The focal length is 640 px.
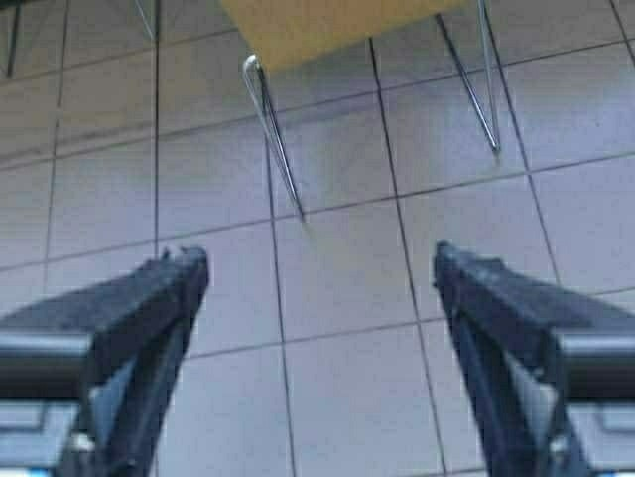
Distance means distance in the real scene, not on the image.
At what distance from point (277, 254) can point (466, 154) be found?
47.6 cm

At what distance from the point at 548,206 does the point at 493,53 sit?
40.6 centimetres

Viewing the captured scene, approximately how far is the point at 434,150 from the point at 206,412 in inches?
29.38

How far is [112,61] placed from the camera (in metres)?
1.67

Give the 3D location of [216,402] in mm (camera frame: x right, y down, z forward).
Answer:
(-264, 374, 1305)

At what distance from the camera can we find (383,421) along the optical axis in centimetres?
123.9

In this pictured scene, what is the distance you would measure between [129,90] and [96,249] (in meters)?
0.43

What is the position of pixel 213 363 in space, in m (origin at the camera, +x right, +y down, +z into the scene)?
(-0.276, 0.300, 1.338)

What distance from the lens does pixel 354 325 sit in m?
1.32

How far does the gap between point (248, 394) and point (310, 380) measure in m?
0.13

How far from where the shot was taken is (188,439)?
1.28 m

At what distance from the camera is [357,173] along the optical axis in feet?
4.79

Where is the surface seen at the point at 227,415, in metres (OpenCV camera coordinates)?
(-0.239, 0.396, 1.292)

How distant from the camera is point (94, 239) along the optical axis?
1481 mm

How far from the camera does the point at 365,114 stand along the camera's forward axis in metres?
1.51

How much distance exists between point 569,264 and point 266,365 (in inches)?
25.16

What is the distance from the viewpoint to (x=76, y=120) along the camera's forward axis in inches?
63.48

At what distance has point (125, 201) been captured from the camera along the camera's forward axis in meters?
1.51
